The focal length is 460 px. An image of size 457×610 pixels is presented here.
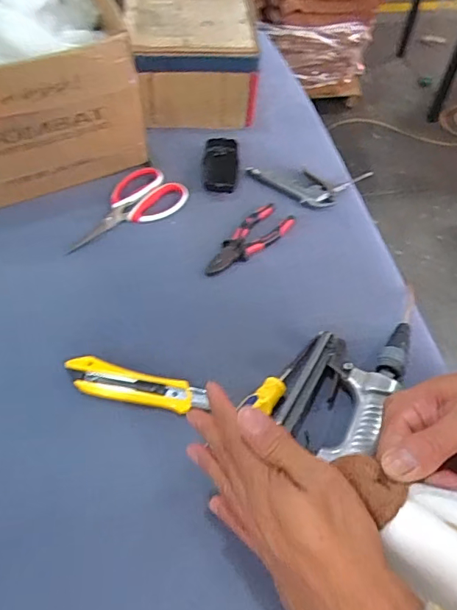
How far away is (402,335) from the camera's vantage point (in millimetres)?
532

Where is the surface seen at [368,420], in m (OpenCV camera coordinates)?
(0.139, 0.115, 0.464)

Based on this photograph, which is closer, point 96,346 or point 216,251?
point 96,346

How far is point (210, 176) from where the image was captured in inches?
26.69

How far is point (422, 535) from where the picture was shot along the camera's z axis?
0.839 ft

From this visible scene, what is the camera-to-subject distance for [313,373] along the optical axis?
0.499 m

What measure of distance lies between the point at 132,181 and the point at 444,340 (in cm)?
116.7

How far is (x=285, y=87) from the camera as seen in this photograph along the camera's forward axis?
895 millimetres

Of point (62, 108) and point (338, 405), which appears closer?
point (338, 405)

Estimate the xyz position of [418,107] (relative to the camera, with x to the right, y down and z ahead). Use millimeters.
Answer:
(895, -934, 2175)

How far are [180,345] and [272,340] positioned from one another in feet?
0.353

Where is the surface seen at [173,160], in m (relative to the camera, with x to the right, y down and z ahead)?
(-0.090, -0.236, 0.747)

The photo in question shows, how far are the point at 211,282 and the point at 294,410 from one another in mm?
195

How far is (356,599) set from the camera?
0.235 metres

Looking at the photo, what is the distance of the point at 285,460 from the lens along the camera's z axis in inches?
10.87

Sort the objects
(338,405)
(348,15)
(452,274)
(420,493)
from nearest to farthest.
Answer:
(420,493), (338,405), (452,274), (348,15)

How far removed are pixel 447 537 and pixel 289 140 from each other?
2.111 feet

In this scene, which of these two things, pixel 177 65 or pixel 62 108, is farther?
pixel 177 65

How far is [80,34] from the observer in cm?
60.5

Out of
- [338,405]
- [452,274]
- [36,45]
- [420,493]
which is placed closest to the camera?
[420,493]

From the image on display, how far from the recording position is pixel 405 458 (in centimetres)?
27.6

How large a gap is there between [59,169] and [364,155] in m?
1.635

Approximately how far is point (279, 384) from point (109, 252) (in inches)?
10.96
